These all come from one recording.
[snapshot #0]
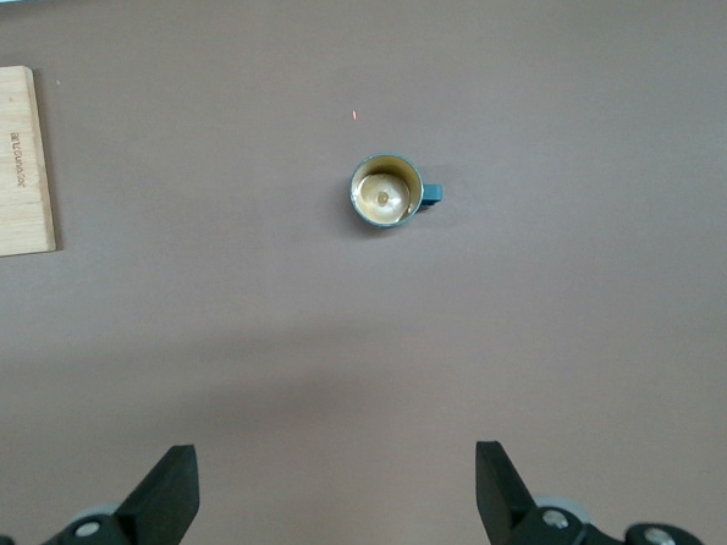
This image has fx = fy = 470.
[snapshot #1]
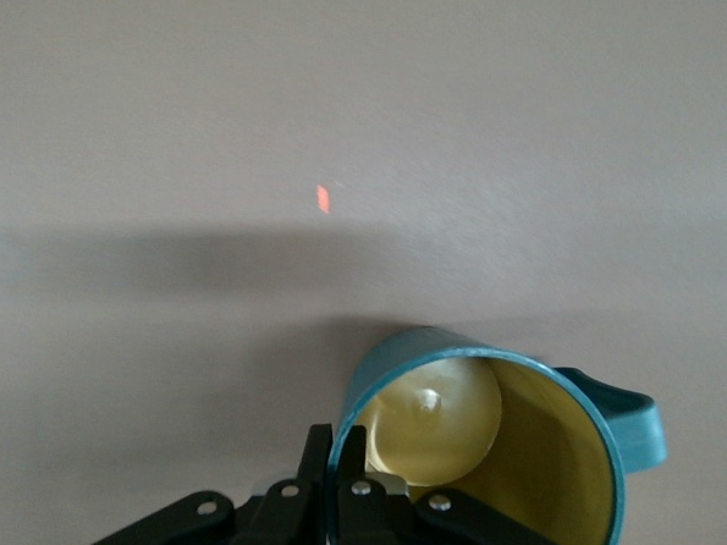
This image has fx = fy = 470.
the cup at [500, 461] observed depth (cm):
19.9
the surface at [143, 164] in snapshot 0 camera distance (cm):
62.9
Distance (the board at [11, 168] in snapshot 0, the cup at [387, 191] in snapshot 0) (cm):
49.6
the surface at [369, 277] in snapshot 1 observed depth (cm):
21.7
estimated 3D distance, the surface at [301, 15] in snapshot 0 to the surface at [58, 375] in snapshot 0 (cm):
58.1
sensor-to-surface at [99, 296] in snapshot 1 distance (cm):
21.3
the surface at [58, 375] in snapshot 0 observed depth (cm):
63.7
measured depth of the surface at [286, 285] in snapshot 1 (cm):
21.6
